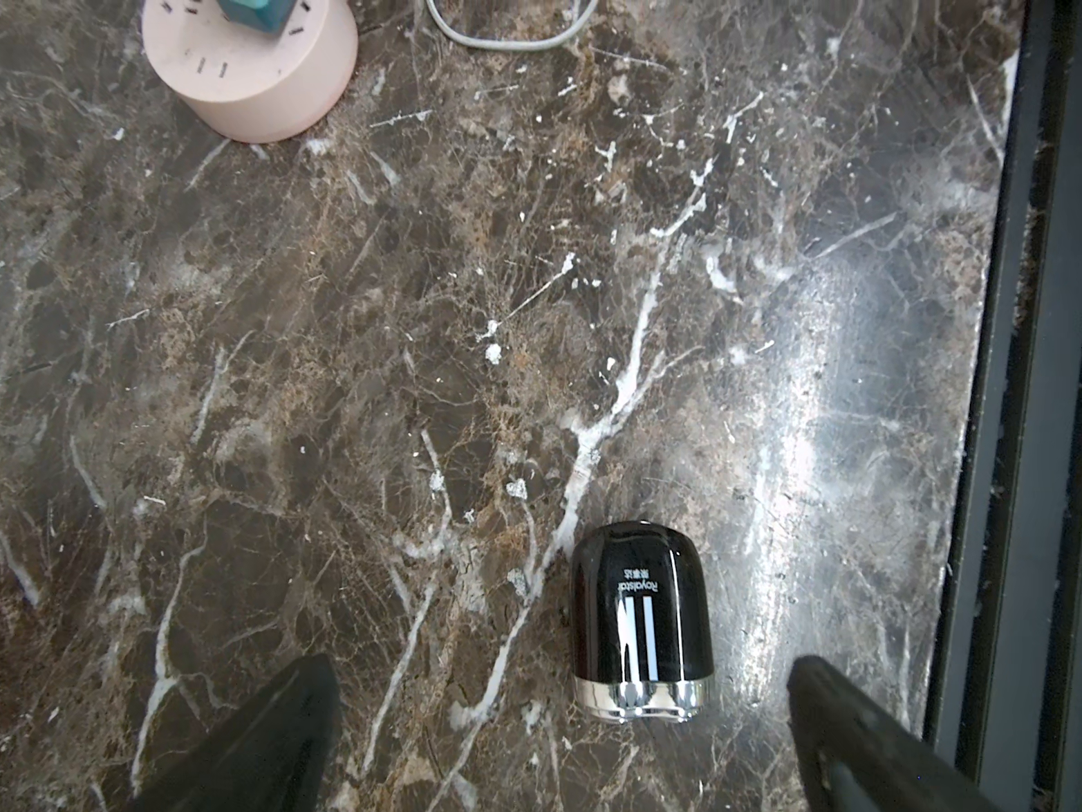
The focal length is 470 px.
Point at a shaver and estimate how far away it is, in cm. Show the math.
Location: (645, 667)
Edges: (572, 624), (708, 620)
Apparent span = sqrt((708 - 572)**2 + (624 - 620)**2) = 136 px
Real span ~ 5.3 cm
Depth = focal length * real span / apparent span = 470 * 5.3 / 136 = 18.3 cm
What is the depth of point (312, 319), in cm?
24.1
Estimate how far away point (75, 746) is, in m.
0.221
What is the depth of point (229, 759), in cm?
6.7
